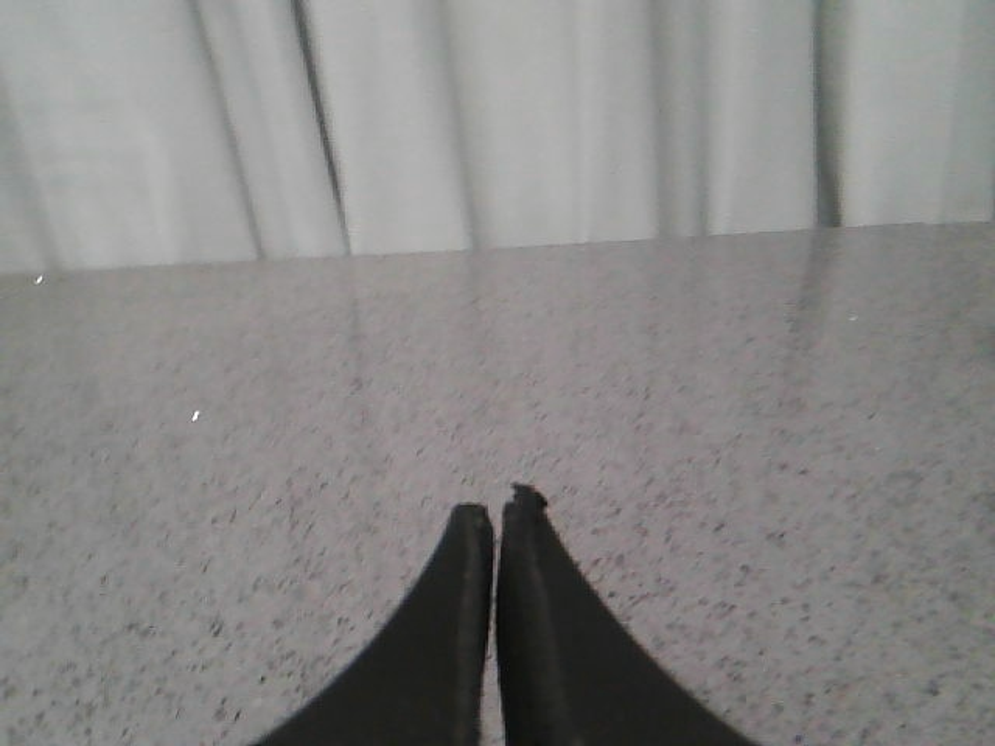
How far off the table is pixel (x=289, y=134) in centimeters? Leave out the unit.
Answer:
10.2
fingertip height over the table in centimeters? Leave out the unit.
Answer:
10.9
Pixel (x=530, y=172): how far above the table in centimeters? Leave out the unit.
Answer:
6.1
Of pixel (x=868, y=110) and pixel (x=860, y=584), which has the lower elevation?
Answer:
pixel (x=860, y=584)
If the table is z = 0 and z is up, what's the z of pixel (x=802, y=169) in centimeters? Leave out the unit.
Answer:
5.1
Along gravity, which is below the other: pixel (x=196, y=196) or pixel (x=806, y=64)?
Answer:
pixel (x=196, y=196)
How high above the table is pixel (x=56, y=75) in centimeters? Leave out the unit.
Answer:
15.2
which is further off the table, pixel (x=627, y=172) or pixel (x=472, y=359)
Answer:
pixel (x=627, y=172)
